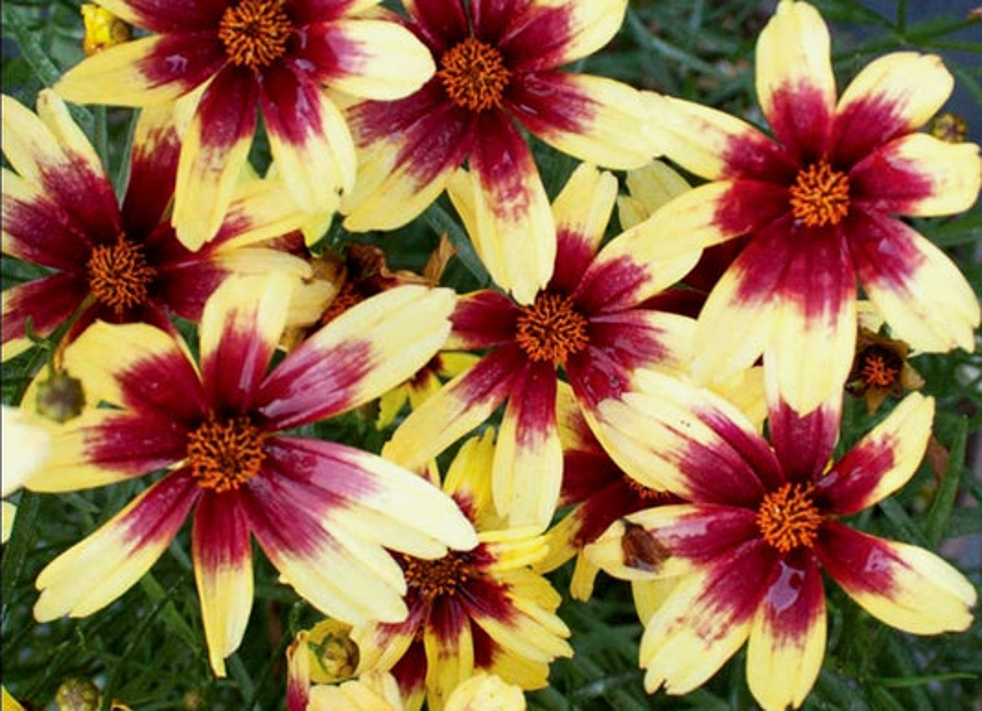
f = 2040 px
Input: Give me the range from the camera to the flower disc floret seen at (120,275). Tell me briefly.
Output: Estimated at 0.219 m.
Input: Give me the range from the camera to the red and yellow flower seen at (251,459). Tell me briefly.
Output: Estimated at 0.214 m.
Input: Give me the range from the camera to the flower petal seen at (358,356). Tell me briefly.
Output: Estimated at 0.210 m.
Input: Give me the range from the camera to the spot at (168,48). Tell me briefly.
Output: Estimated at 0.213 m.
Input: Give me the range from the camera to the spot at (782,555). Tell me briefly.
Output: Estimated at 0.227 m.
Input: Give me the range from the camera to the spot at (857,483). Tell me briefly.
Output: Estimated at 0.225 m.
